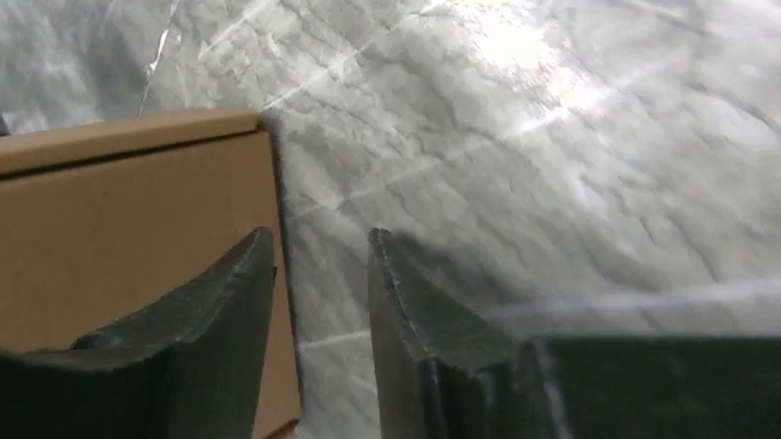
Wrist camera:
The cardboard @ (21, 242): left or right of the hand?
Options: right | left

left

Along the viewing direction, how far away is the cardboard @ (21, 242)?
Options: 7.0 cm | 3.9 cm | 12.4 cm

12.4 cm

